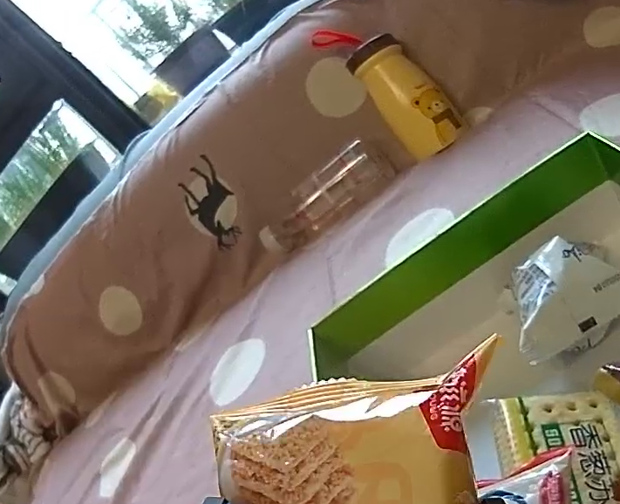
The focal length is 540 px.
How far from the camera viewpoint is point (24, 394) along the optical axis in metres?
0.783

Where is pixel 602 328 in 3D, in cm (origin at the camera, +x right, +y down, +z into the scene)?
(14.7, 3.3, 24.2)

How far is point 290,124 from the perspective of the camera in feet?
2.032

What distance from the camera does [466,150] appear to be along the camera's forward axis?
0.500m

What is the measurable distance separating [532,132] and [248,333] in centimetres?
33.3

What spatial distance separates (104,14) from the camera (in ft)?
4.040

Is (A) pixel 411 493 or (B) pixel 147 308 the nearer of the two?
(A) pixel 411 493

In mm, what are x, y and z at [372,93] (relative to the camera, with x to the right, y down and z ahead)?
(65, -176, 574)

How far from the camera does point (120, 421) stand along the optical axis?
2.018 feet

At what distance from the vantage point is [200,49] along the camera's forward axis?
1.323 metres

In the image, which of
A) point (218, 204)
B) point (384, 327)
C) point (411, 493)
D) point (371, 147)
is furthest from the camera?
point (218, 204)

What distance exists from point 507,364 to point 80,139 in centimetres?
132.0

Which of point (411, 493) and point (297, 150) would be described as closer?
point (411, 493)

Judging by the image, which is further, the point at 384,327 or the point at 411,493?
the point at 384,327

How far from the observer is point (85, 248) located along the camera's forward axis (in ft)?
2.318

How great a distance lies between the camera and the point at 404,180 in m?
0.540

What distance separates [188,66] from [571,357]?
4.239ft

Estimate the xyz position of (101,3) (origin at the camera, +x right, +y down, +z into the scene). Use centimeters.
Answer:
(-53.5, -66.8, 121.9)

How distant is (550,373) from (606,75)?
33.6 centimetres

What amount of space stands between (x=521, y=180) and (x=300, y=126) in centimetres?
37.2

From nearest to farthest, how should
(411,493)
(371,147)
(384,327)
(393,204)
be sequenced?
(411,493), (384,327), (393,204), (371,147)

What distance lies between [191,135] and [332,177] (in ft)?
0.634

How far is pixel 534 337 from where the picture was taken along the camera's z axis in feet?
0.796
